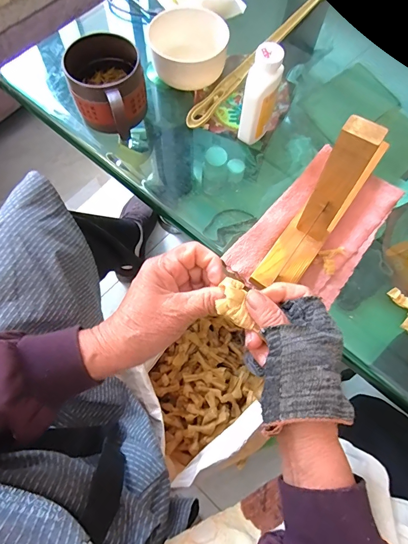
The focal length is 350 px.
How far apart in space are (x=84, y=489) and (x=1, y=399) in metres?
0.152

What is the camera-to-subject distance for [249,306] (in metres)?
0.278

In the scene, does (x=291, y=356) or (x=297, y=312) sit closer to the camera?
(x=291, y=356)

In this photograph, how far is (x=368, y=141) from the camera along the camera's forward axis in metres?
0.267

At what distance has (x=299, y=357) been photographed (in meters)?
0.253

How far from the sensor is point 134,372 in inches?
21.36

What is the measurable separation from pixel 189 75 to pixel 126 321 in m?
0.373

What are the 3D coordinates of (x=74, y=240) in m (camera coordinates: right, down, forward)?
(-0.180, -0.044, 0.488)

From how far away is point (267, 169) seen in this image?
773 mm

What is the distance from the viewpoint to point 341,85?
86.0 cm

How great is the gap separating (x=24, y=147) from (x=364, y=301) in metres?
1.012

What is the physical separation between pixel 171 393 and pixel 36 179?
1.519 ft

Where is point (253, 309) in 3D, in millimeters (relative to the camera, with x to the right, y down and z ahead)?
(39, 30, 278)

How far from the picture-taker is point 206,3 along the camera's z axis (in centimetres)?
54.4

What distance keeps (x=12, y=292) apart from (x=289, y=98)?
0.674 meters

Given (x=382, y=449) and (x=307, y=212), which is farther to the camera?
(x=382, y=449)

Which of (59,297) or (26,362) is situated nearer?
(26,362)

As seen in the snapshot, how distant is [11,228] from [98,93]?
193 millimetres

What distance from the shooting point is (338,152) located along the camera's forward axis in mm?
288

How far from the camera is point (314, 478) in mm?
246

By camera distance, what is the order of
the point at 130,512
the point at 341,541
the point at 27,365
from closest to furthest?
the point at 341,541
the point at 27,365
the point at 130,512

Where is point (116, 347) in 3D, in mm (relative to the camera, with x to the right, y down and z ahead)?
(-68, 59, 272)

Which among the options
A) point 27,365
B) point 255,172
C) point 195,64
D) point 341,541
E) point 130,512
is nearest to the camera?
point 341,541
